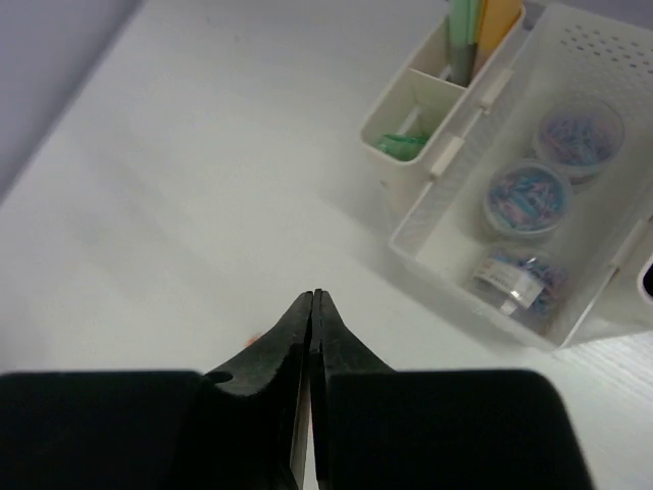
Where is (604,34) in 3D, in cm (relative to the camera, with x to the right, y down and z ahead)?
(19.4, -15.0, 28.1)

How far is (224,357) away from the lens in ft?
1.282

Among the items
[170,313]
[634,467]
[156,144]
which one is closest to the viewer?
[634,467]

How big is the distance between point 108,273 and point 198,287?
0.402ft

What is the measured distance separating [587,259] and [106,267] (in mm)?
476

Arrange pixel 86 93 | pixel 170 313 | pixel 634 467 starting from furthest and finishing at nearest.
pixel 86 93 > pixel 170 313 > pixel 634 467

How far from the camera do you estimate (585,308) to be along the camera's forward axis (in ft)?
0.760

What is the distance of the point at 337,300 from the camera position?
1.214 feet

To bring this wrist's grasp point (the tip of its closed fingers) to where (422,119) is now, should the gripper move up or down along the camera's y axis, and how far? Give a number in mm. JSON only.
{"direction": "up", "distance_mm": 113}

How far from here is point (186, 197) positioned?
0.445 meters

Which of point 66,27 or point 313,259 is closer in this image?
point 313,259

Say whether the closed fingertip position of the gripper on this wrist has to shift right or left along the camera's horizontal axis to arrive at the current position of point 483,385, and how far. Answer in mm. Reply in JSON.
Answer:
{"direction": "right", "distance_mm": 18}

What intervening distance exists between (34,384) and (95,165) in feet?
1.785

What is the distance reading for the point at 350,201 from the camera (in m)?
0.387

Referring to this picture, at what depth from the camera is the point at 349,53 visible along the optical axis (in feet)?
1.386

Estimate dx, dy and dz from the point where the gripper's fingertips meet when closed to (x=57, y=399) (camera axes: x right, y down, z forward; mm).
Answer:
(-17, -7, -116)

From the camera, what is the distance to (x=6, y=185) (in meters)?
0.552

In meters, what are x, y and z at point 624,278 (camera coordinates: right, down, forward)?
(0.155, 0.016, 0.209)

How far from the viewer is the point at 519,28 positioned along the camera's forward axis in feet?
0.787

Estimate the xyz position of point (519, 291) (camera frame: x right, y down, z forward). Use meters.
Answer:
(0.132, 0.030, 0.276)

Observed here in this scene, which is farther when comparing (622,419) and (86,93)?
(86,93)

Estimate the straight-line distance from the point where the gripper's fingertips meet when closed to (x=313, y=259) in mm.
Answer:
237

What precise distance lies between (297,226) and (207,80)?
22.1 centimetres

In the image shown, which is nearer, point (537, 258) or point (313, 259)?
point (537, 258)

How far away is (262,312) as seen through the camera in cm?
38.9

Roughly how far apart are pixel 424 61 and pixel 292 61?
226 millimetres

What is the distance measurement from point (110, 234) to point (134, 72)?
0.694 feet
